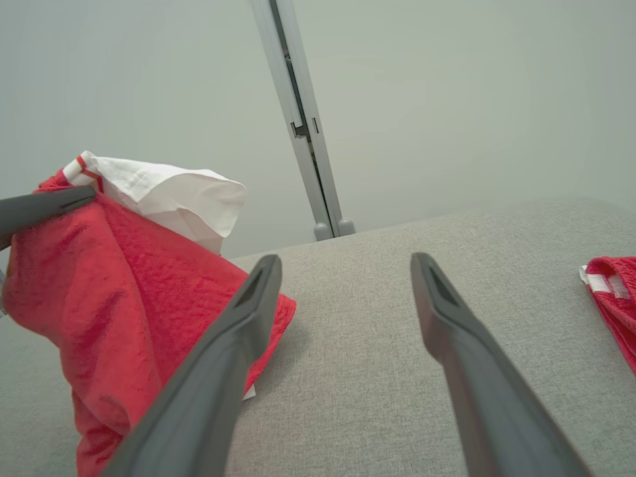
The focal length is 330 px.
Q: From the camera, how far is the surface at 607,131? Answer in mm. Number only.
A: 700
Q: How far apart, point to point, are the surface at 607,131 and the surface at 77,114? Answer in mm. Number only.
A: 1233
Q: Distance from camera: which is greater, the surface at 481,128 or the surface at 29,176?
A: surface at 29,176
